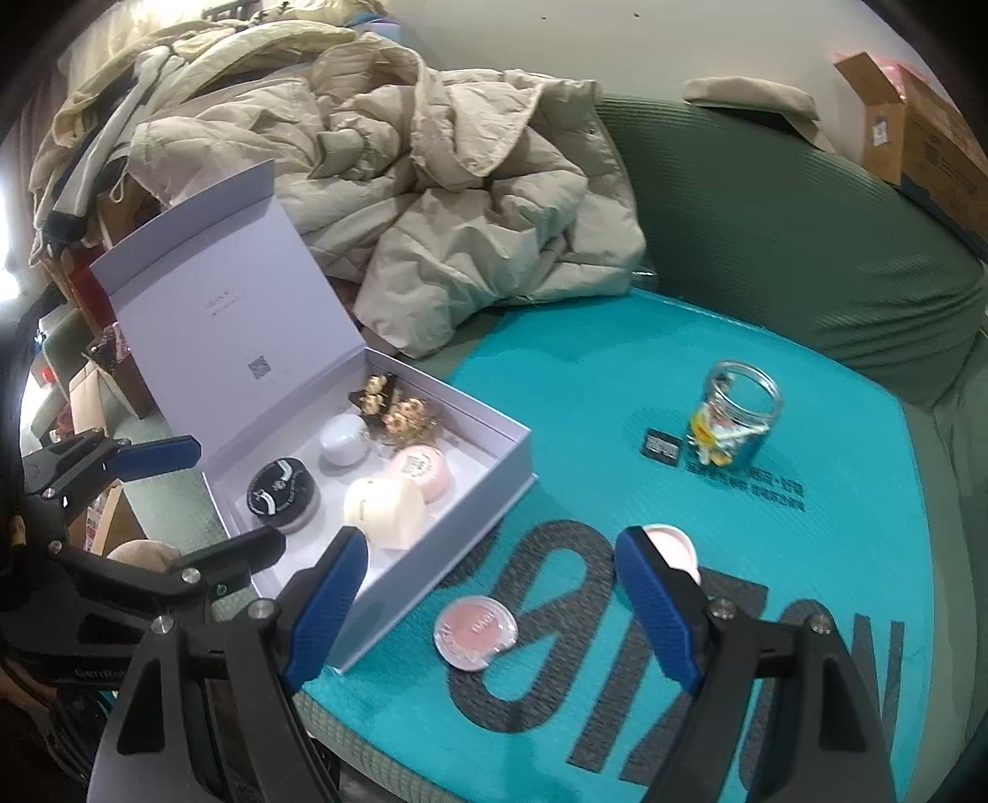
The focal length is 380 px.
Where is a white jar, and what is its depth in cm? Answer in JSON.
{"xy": [343, 439], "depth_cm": 32.0}
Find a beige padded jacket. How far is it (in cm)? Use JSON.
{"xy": [468, 197], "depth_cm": 41.3}
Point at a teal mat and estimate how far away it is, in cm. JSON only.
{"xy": [557, 383], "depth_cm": 40.2}
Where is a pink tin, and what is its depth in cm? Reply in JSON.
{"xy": [423, 469], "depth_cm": 30.1}
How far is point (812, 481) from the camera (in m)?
0.283
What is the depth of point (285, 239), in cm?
33.0
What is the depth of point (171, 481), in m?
0.348
